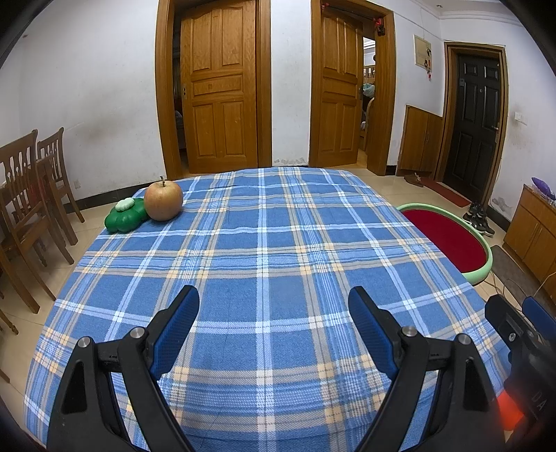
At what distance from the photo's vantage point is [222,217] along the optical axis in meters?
0.330

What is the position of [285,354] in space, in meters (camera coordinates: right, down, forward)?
(0.008, 0.099, 0.150)

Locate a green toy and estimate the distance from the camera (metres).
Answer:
(125, 216), 0.290 metres

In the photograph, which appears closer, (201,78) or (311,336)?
(311,336)

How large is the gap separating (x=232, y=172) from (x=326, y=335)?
42.4cm

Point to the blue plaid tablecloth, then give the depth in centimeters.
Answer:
(271, 243), 27.2 centimeters

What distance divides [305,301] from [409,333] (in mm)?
136

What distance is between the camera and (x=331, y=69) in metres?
1.717

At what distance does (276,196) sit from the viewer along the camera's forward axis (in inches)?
15.15

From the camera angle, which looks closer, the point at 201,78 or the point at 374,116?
the point at 201,78

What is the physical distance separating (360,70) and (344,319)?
278.9 centimetres

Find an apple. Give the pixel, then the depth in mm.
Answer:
[163,202], 294 mm

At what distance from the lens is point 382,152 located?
2.110 metres

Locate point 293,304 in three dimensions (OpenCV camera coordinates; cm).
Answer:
(1.7, 7.0, 19.4)

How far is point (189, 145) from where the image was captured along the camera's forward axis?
2.028 metres

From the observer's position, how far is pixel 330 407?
0.359 feet

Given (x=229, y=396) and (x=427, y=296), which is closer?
(x=229, y=396)

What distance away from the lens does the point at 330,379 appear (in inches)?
5.08

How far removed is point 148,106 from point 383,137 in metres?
2.389

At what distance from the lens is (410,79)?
157.7cm
